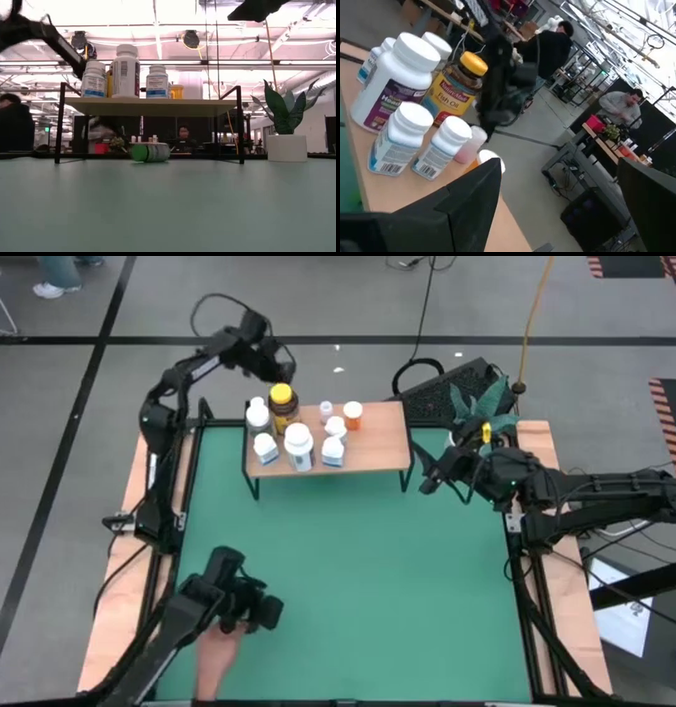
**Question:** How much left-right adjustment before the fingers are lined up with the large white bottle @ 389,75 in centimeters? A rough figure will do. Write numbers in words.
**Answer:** Left by eighteen centimetres

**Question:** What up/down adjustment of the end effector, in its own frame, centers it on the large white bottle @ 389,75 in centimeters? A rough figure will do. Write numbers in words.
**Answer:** Up by two centimetres

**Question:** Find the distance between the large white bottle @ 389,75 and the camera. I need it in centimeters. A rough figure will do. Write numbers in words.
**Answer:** Twenty-six centimetres

